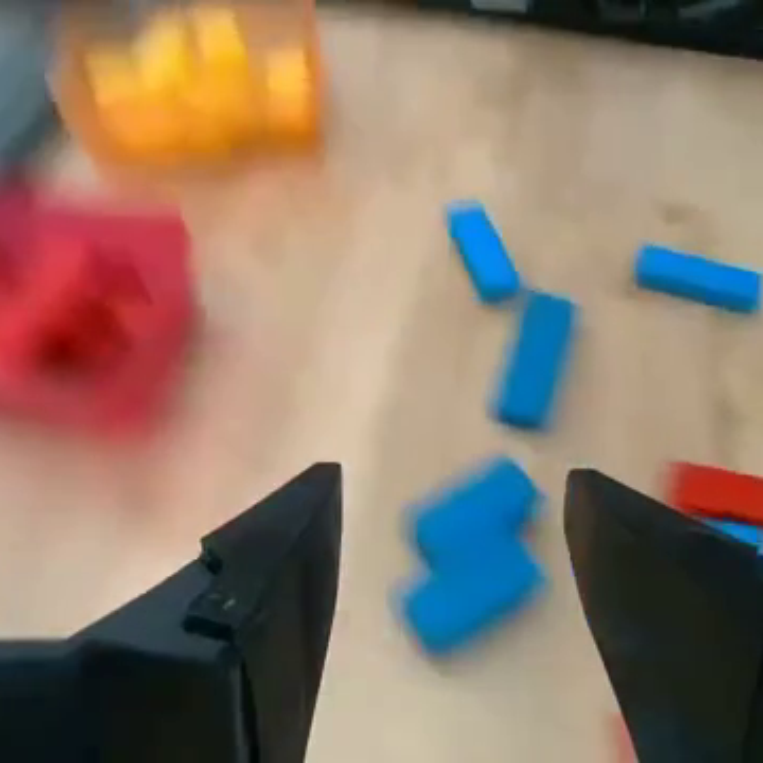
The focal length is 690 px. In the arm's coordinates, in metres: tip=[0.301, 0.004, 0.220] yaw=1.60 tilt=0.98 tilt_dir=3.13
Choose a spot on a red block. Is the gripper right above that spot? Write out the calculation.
Red block: at (719, 494)
Where the gripper would land: (387, 748)
Offset right in the image: about 0.167 m
Offset up in the image: about 0.112 m
Image right, in the arm's axes = (cos(yaw), sin(yaw)) = (cos(1.60), sin(1.60)) = (-0.029, 1.000)
Image up, in the arm's axes = (-sin(yaw), cos(yaw)) = (-1.000, -0.029)
Move = offset right * image right + offset up * image up = 0.167 * (-0.029, 1.000) + 0.112 * (-1.000, -0.029) = (-0.117, 0.164) m
Goal = tip + move = (0.301, 0.004) + (-0.117, 0.164) = (0.184, 0.168) m
Distance to move = sqrt((-0.117)^2 + 0.164^2) = 0.201 m
Lined up (within 0.02 m)? 0.201 >= 0.02, so no
